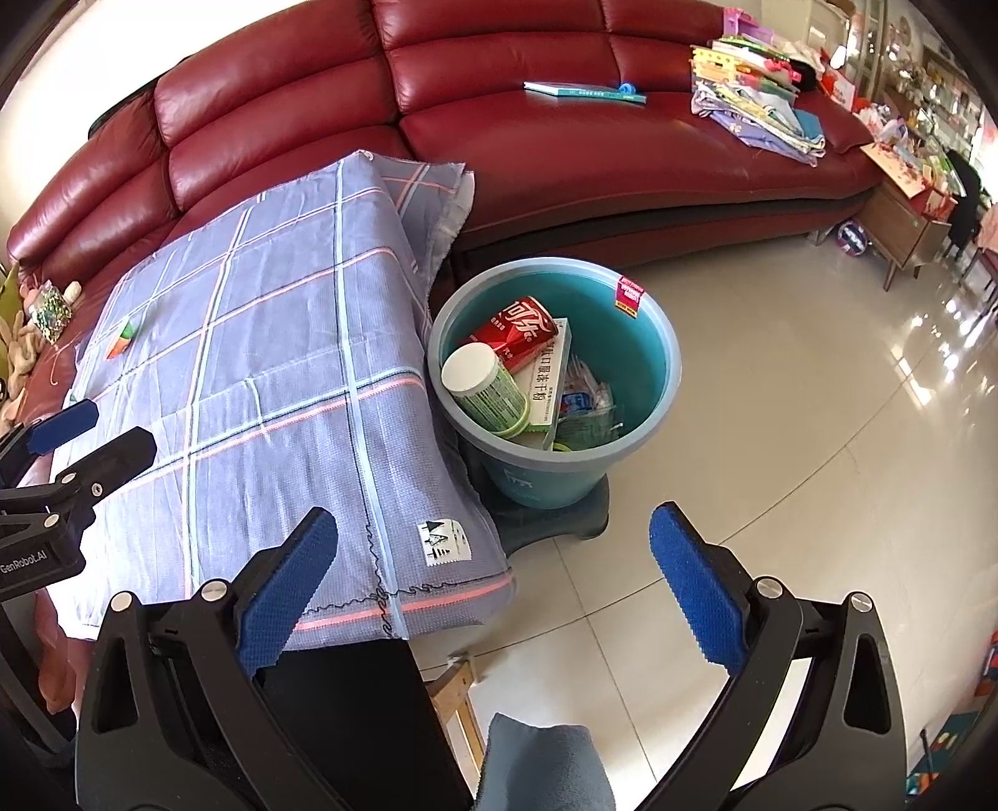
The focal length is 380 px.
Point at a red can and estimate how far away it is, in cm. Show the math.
Position in the image: (524, 327)
Edges: (497, 313), (535, 356)
Apparent span = √((535 − 497)² + (356 − 313)²) = 57 px
Actual span ≈ 6.0 cm
Depth = focal length × actual span ÷ apparent span = 380 × 6.0 ÷ 57 = 40.0 cm
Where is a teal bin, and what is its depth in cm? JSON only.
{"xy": [629, 353], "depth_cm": 41.7}
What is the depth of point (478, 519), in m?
0.312
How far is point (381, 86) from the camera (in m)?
0.746
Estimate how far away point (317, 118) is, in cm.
73.6
